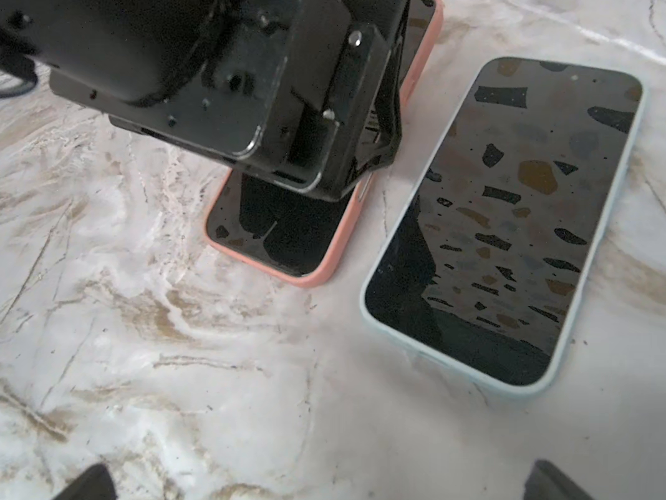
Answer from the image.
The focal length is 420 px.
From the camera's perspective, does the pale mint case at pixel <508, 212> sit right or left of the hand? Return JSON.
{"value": "right"}

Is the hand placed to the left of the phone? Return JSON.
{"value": false}

